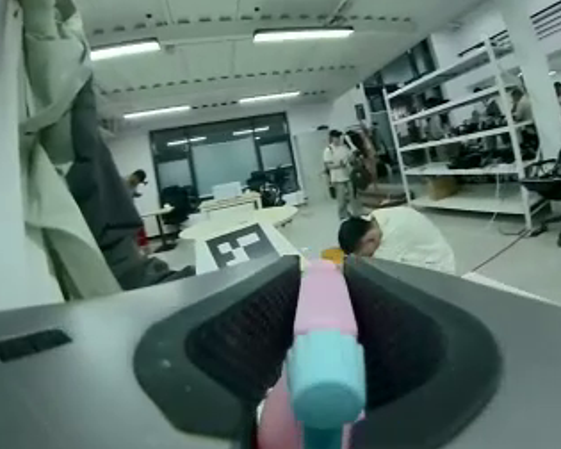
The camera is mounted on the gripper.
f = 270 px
range delta the surface at (437,187) minus the surface at (528,184) (cm) = 159
extra depth of the surface at (307,24) over the surface at (494,45) (cm) = 77
nearest to cam (the surface at (221,95)|the surface at (524,32)) = surface at (524,32)
the surface at (494,45) → the surface at (524,32) length (cm) = 36
the surface at (316,106) depth (cm) = 451
Euclidean the surface at (221,95)–the surface at (528,184) (cm) = 442
measured distance the surface at (316,106) to the surface at (307,24) (cm) = 202
